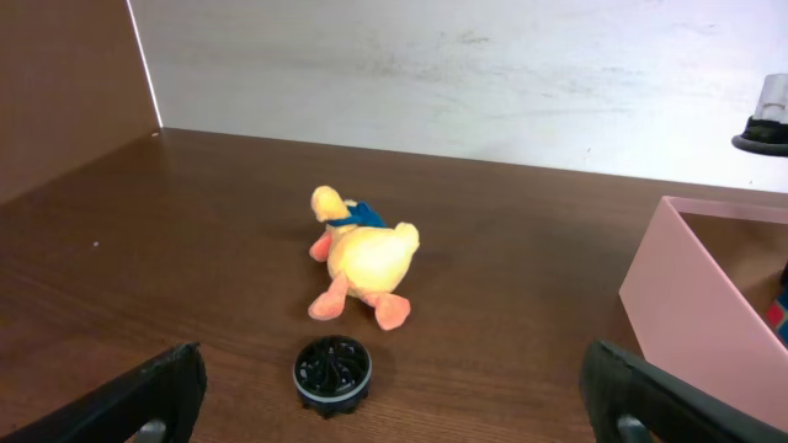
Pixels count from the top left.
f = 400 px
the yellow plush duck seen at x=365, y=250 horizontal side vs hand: left
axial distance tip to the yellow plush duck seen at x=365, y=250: 20.9 centimeters
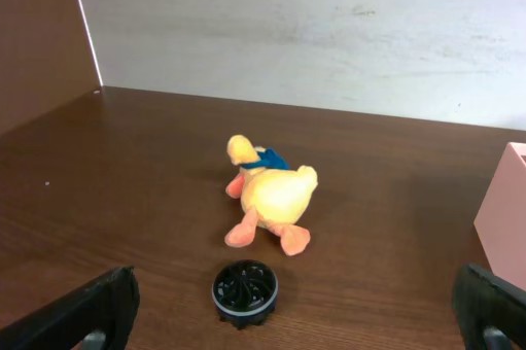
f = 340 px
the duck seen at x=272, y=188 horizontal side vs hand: left
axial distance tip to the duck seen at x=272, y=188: 20.9 centimeters
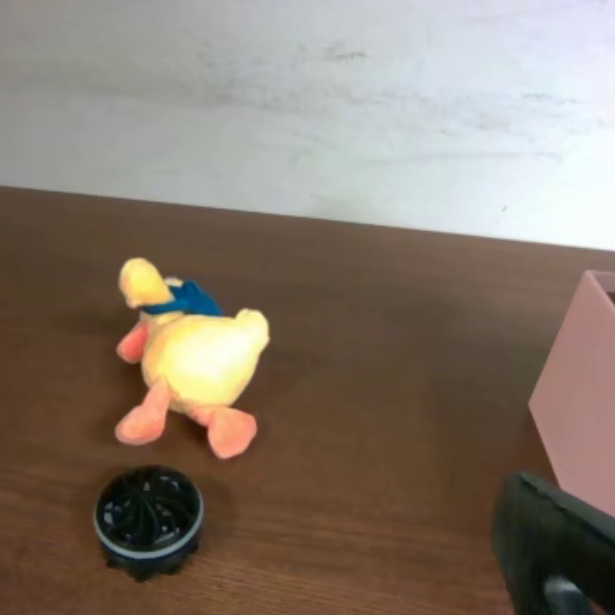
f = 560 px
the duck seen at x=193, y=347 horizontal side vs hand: left
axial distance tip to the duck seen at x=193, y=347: 20.9 centimeters
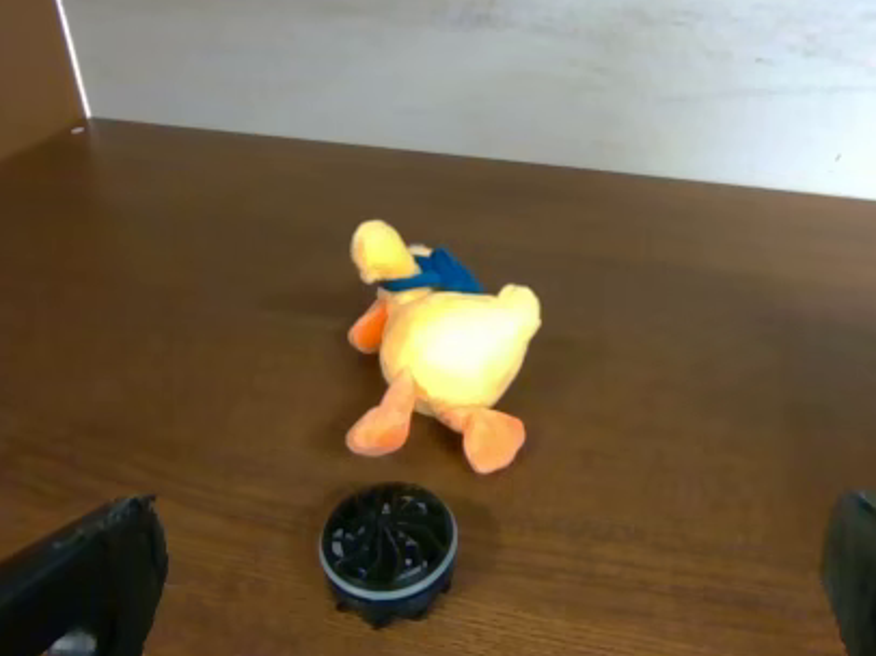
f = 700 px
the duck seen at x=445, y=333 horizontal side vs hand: left
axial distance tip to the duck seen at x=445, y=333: 20.9 centimeters
